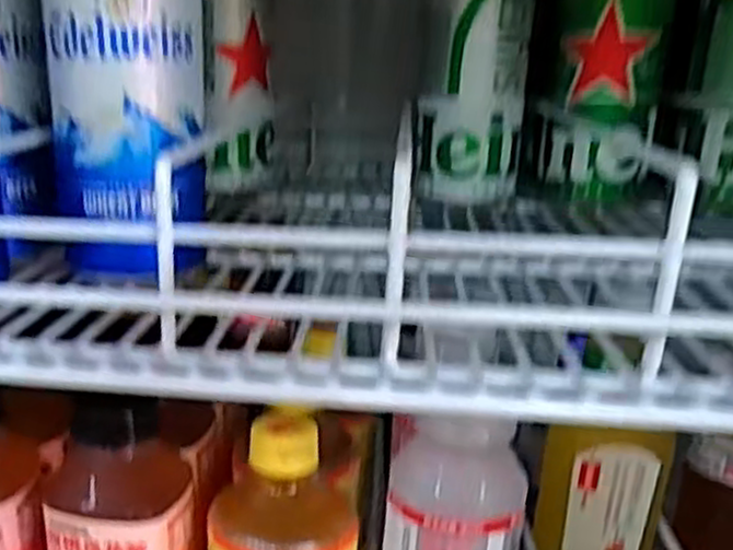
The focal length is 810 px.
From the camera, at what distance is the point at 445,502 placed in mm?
337

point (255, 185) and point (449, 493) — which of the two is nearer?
point (449, 493)

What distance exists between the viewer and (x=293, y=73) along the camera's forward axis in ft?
2.392

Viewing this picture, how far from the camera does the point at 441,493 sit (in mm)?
338

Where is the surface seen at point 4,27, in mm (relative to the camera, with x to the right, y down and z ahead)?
(-159, -107, 355)

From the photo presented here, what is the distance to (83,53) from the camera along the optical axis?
1.069 feet

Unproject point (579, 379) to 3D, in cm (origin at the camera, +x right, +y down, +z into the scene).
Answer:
(6.8, 3.7, 28.2)

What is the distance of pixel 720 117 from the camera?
1.772 ft

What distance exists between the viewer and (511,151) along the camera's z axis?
55.2 centimetres

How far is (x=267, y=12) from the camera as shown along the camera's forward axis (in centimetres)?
57.7

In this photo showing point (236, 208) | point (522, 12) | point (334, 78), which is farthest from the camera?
point (334, 78)

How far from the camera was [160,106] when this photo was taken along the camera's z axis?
33.5 cm

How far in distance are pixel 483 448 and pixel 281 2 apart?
47.4cm

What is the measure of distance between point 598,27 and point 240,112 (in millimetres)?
222

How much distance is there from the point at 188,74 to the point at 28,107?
84mm

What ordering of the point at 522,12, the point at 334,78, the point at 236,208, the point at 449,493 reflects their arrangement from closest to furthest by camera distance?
the point at 449,493, the point at 522,12, the point at 236,208, the point at 334,78

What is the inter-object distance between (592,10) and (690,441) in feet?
0.840

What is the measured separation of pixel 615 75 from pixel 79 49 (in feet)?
1.082

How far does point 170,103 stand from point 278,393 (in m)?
0.140

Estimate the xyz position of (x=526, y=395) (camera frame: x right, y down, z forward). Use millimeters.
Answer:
(49, 40, 267)

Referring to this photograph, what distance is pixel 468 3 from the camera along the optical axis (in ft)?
1.710

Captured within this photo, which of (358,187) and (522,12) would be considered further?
(358,187)
